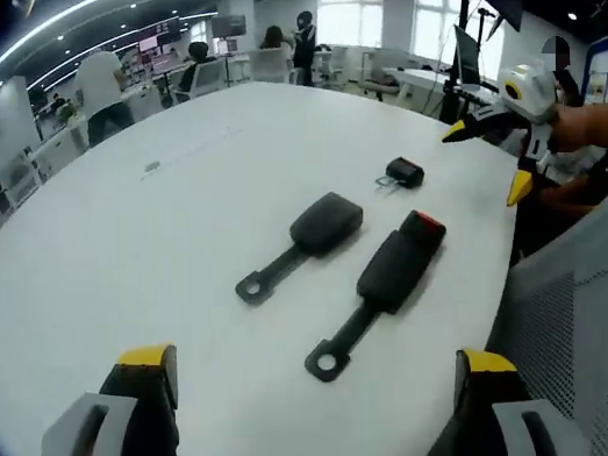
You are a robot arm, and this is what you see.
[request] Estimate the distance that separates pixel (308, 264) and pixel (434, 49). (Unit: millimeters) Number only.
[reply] 4417
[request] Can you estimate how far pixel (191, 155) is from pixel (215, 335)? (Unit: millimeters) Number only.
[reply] 362
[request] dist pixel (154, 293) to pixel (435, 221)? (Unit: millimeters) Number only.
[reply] 317
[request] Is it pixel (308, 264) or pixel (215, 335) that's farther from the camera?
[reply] pixel (308, 264)
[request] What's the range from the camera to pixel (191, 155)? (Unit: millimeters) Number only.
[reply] 428
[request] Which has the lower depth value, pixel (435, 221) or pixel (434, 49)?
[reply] pixel (435, 221)
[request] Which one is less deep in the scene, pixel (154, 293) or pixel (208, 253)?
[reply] pixel (154, 293)
